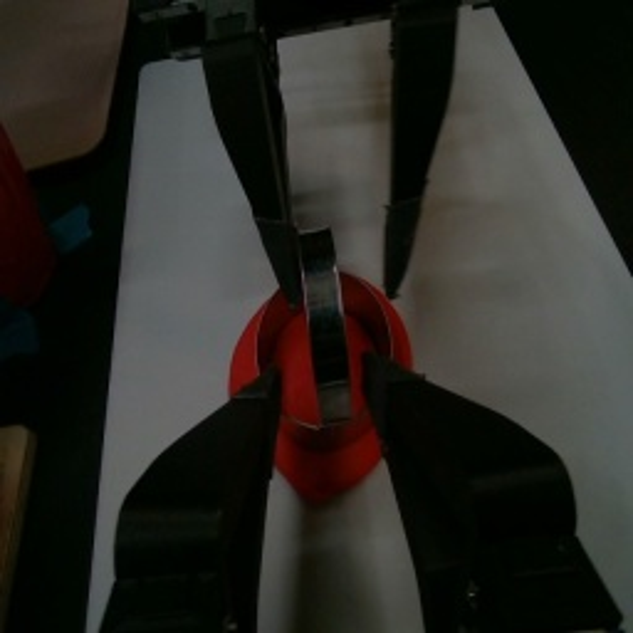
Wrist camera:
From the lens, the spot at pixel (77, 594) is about 0.165 m away.
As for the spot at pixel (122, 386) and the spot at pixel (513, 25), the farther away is the spot at pixel (513, 25).
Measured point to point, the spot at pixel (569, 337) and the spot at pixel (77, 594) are 0.253 m apart.
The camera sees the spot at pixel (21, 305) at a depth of 0.218 m.
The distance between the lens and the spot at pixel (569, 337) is 0.201 m.
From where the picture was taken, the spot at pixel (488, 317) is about 0.207 m away.
